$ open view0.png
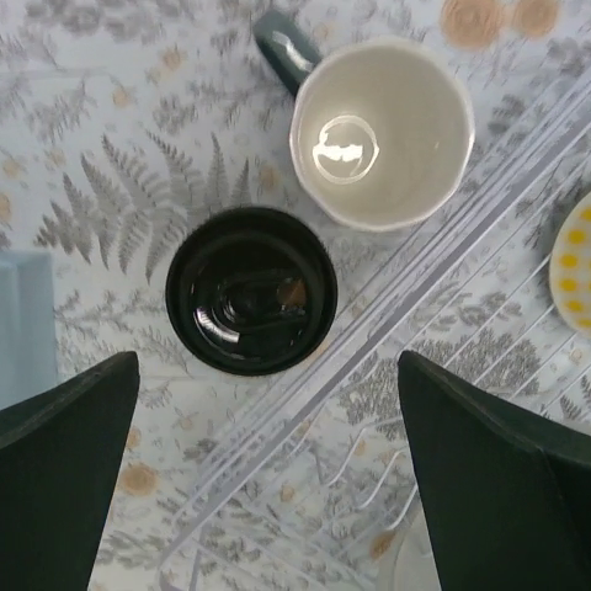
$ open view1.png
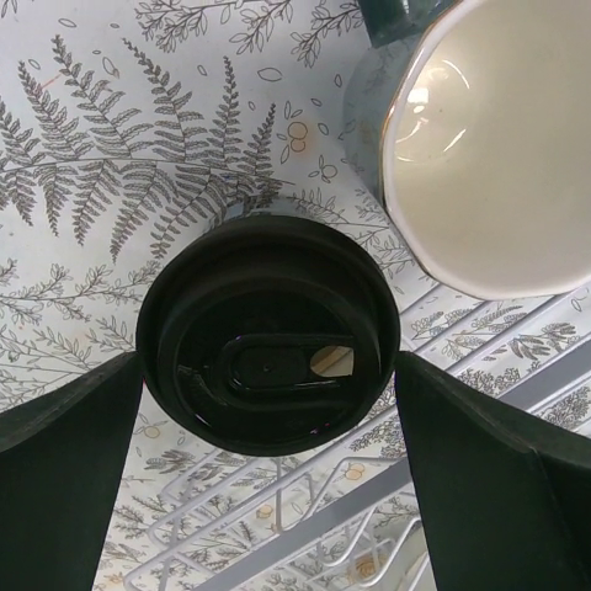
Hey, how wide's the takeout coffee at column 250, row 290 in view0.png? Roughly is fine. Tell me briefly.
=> Best guess: 0.09 m.
